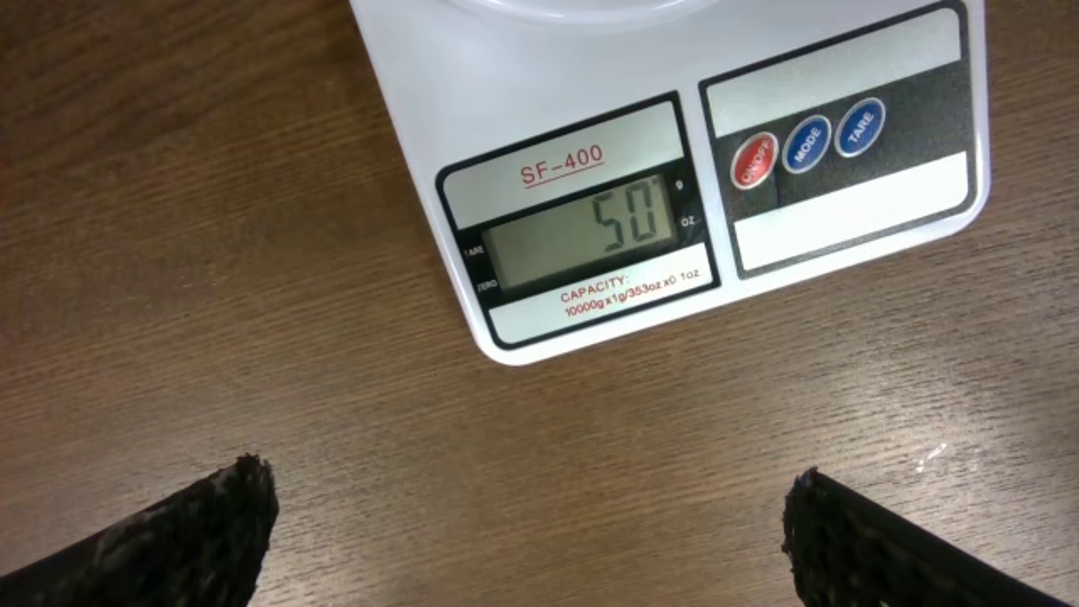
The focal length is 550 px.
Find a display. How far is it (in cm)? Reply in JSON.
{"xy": [612, 221], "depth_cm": 15.3}
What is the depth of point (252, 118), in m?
0.169
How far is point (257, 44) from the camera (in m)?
0.164
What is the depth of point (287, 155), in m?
0.170
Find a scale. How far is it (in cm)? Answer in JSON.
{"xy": [680, 152], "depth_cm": 14.8}
